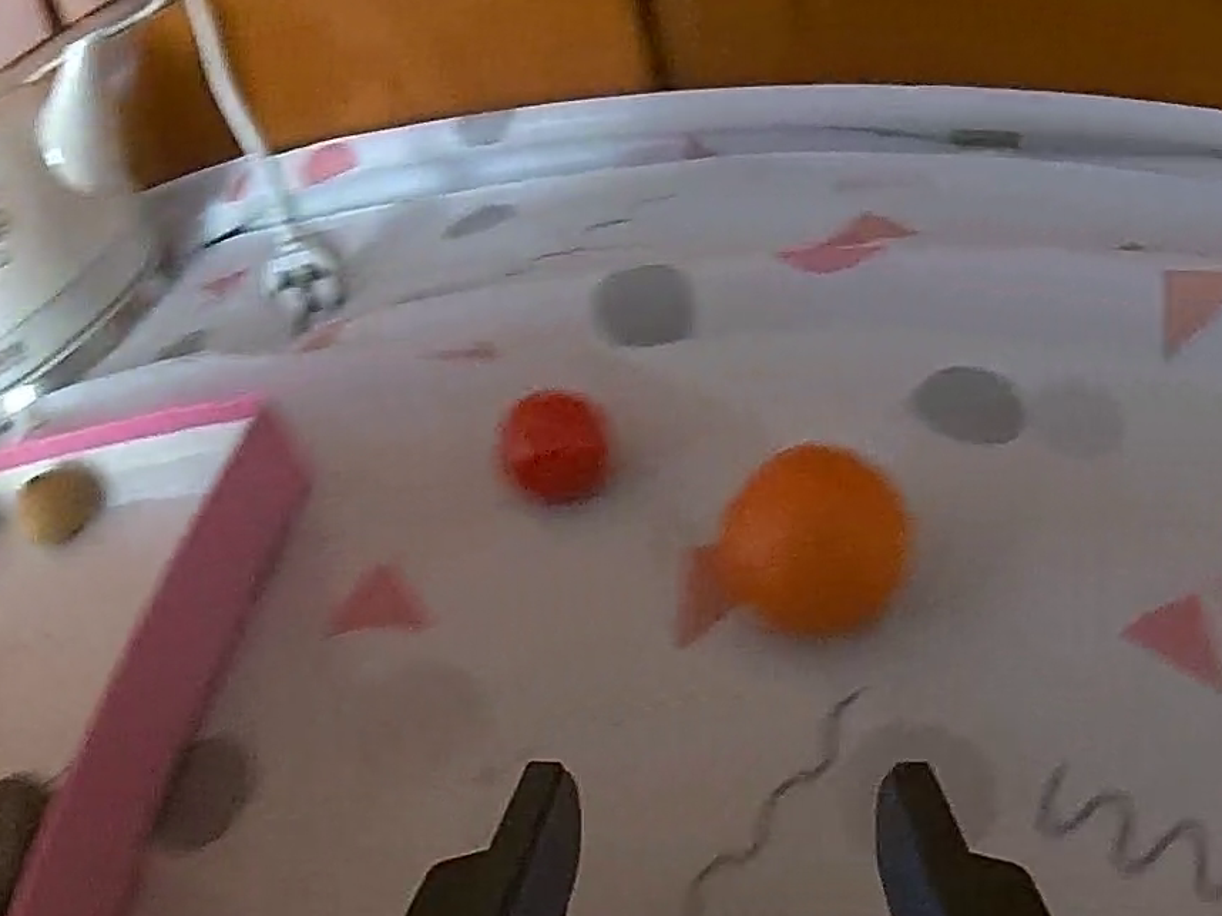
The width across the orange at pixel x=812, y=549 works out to 36 mm.
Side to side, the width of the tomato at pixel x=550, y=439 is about 27 mm.
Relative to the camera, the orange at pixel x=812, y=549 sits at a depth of 167 mm.
